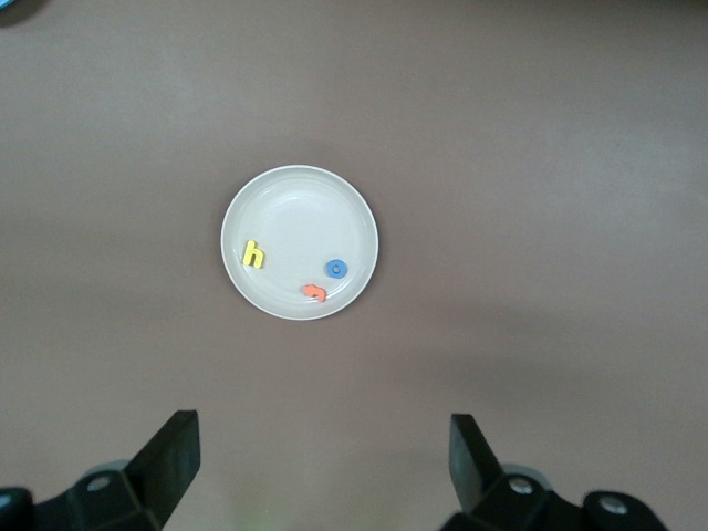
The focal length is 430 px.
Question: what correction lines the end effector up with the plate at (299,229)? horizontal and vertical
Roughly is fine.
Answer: That's 6 cm left and 6 cm up.

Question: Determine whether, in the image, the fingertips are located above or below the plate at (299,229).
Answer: The fingertips appear below the plate at (299,229) in the image.

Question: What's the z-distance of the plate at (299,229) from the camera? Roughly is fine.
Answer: 56 cm from the camera.

